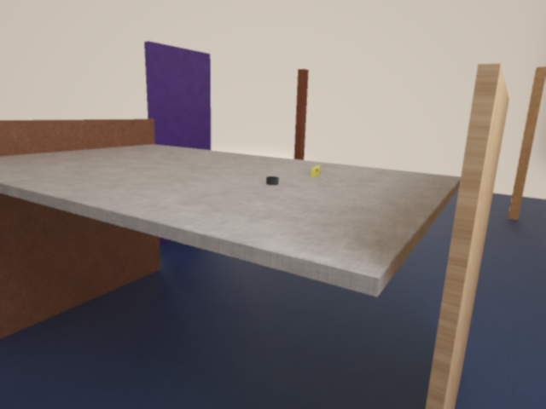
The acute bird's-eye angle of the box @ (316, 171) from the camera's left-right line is 72 deg.
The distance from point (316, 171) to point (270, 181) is 22 centimeters.
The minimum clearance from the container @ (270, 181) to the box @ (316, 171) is 16 centimeters.
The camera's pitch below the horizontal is 14 deg.
